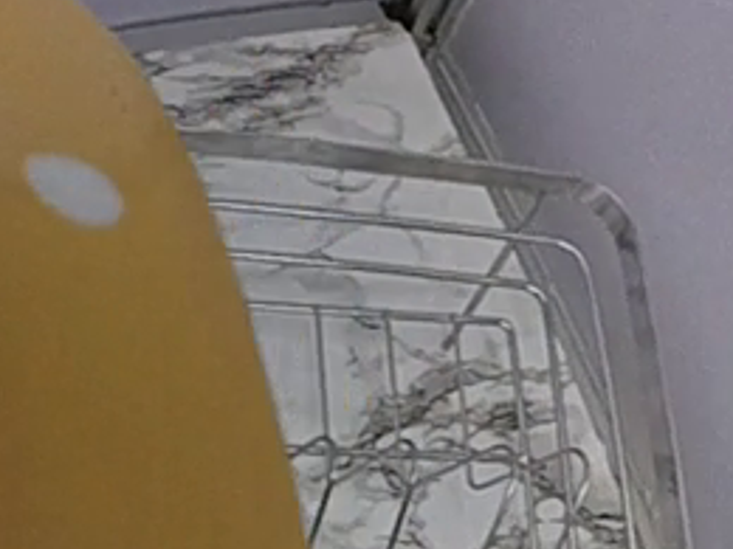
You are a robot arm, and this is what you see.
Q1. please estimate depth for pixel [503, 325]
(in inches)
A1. Its depth is about 17.9 in.

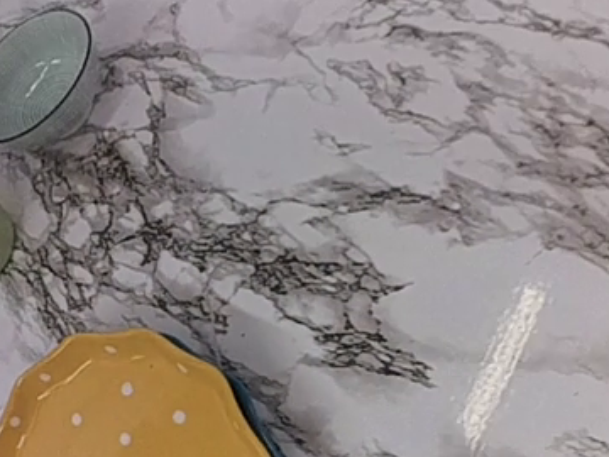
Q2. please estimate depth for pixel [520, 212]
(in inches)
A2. Its depth is about 12.5 in.

